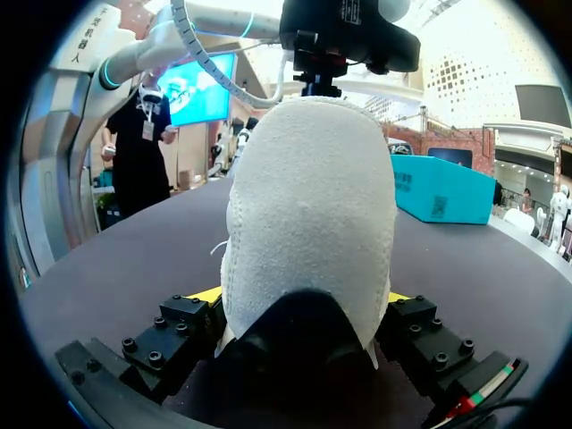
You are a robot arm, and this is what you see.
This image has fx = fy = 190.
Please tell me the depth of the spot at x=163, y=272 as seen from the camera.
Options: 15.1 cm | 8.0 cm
15.1 cm
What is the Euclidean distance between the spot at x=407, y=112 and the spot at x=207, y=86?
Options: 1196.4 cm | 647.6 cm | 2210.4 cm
647.6 cm
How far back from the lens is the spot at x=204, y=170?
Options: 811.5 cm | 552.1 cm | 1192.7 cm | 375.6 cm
375.6 cm
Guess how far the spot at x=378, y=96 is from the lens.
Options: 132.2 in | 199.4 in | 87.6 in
199.4 in
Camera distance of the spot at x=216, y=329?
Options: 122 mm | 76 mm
76 mm
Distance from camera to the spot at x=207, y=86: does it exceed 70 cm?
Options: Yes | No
Yes
